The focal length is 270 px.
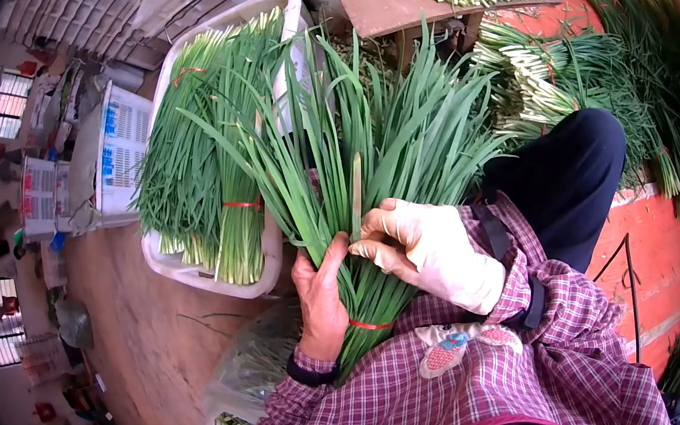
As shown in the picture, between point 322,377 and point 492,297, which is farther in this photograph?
point 322,377

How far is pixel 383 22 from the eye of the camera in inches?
13.54

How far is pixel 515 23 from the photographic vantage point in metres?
0.59

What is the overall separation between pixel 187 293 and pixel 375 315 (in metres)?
1.02

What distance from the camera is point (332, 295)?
0.28 metres

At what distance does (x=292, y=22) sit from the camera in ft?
1.49

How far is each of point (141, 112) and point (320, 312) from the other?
56.45 inches

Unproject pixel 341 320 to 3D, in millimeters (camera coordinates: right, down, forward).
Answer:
(1, 124, 295)

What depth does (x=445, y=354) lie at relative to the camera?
223 mm

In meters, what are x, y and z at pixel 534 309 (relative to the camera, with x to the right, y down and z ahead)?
(0.193, 0.097, 0.206)

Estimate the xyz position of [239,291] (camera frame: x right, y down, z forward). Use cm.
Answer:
(-18.9, 14.6, 47.0)

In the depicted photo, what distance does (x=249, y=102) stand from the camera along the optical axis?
0.46 metres

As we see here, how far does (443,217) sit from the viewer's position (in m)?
0.23

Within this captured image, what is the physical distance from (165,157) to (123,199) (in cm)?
57.0

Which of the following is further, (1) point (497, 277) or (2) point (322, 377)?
(2) point (322, 377)

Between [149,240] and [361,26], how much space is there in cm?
72.6

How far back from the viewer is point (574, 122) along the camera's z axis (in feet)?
0.80

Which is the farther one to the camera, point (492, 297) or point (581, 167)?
point (581, 167)

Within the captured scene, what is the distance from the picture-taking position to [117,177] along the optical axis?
0.89 meters

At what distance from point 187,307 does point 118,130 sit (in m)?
0.89

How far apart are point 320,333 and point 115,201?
3.438 feet
